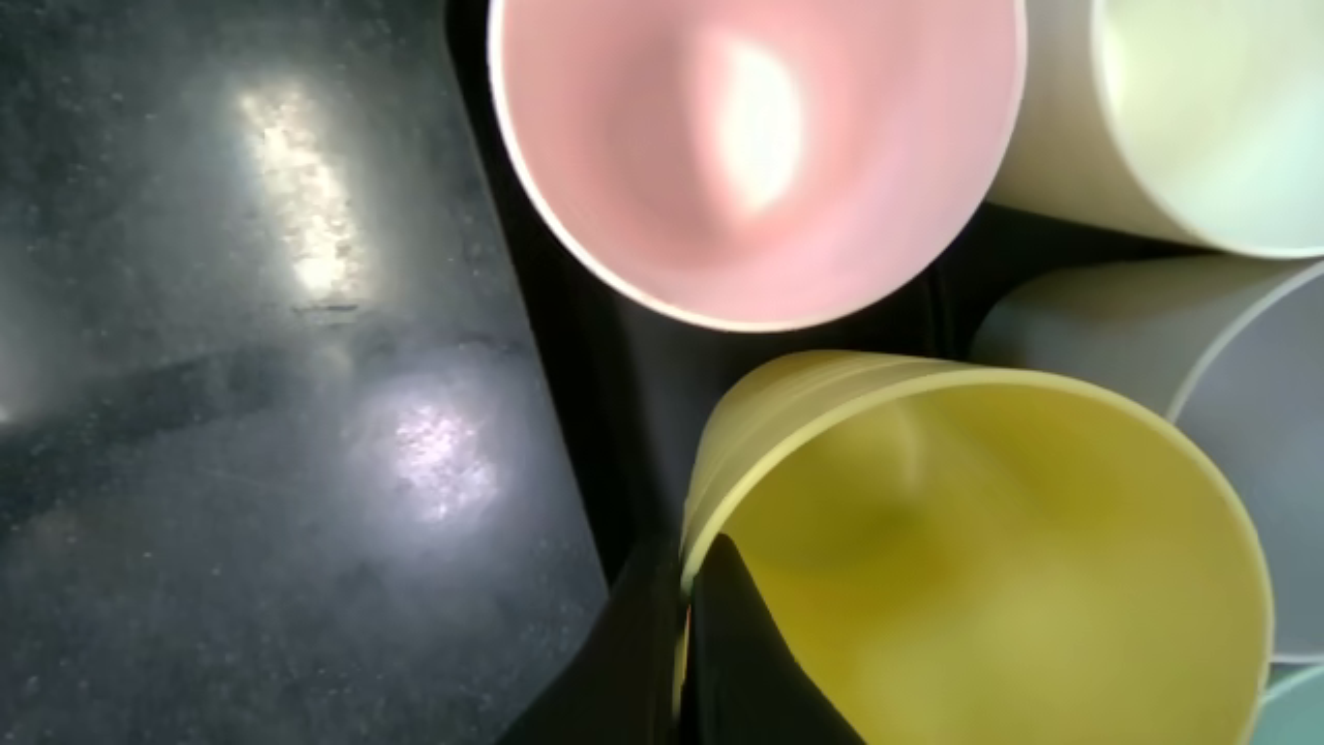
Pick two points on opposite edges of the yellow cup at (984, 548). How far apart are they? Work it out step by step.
True span ≈ 8.1 cm
Edges: (683, 548), (1260, 548)
Span in pixels = 1260 - 683 = 577 px
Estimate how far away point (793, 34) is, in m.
0.157
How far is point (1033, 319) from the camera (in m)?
0.162
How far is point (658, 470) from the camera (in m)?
0.196
